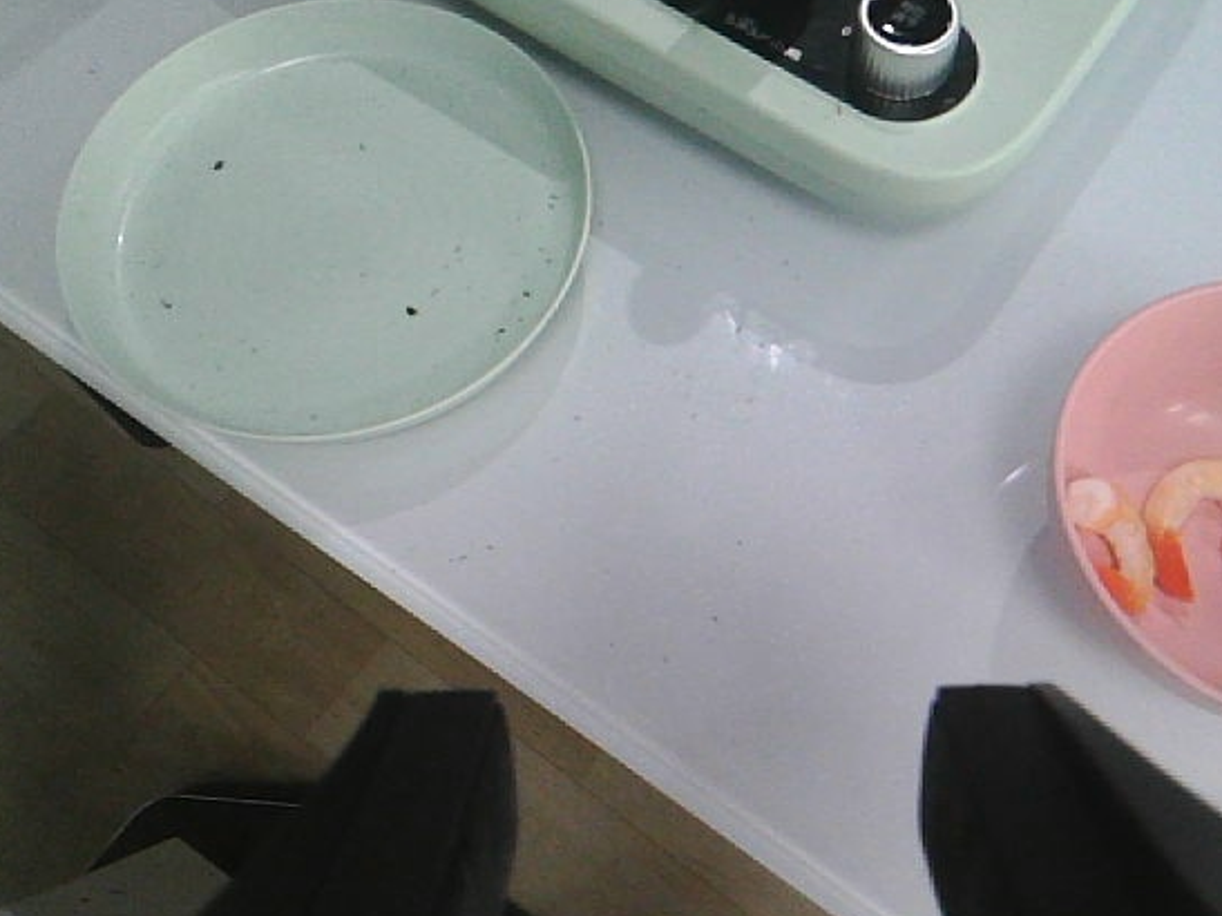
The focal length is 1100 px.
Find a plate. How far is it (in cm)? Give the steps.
Pixel: (325, 220)
Endpoints: (59, 218), (588, 218)
Size in the image = 588 - 59 = 529 px
Real size ≈ 18.6 cm
Depth = focal length * real size / size in the image = 1100 * 18.6 / 529 = 38.7 cm
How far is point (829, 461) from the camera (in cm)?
37.8
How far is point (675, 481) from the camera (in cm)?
37.4
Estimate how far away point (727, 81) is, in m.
0.360
